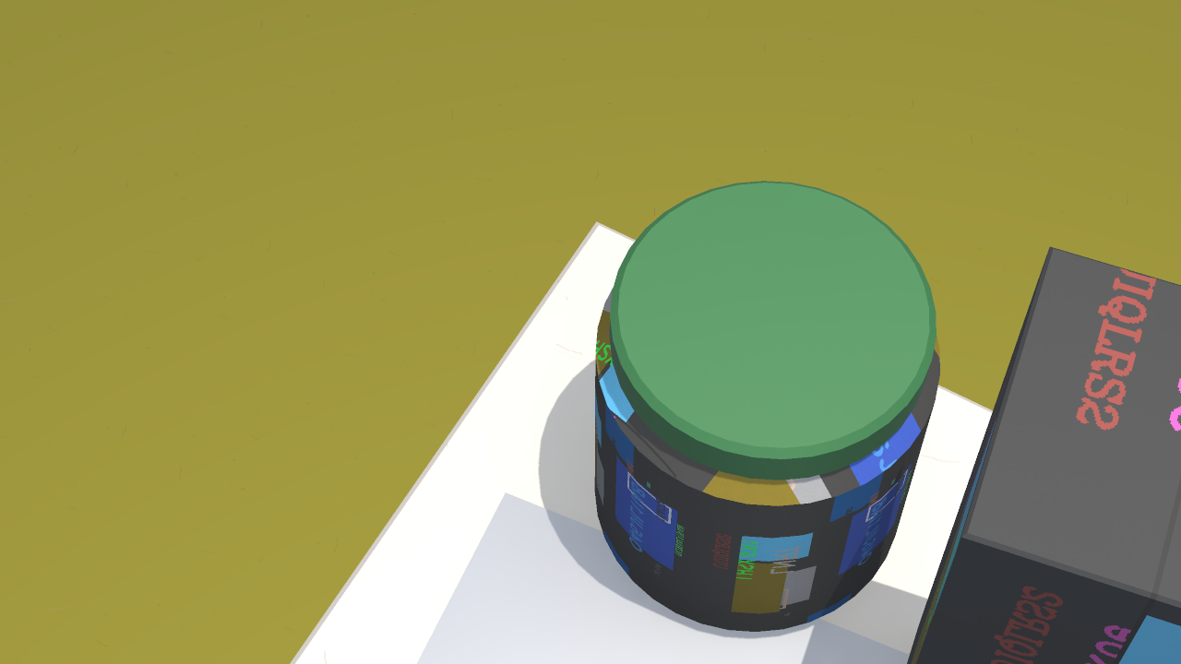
Distance, the jar seen at [761, 403] to the surface at [389, 119]? Measure in metres.
=> roughly 1.101 m
Distance, the surface at [688, 592] to the surface at [674, 489]? Measure in metres.
=> roughly 0.056 m
Distance, the surface at [1011, 429] to the surface at [851, 260]? Measure in metres.
=> roughly 0.133 m
Distance, the surface at [644, 585] to the surface at [859, 16]? Measure in metres.
=> roughly 1.108 m
depth of the surface at [688, 592] relative to the surface at [1011, 429], how much more
Measure in metres.
=> roughly 0.169 m
Depth estimate for the jar seen at [761, 403], please. Measure in metres.
=> roughly 0.500 m
depth of the surface at [674, 489]
Measure in metres.
=> roughly 0.517 m
Where along the depth axis is the surface at [644, 585], counting from the camera? Measure in metres.
=> roughly 0.578 m
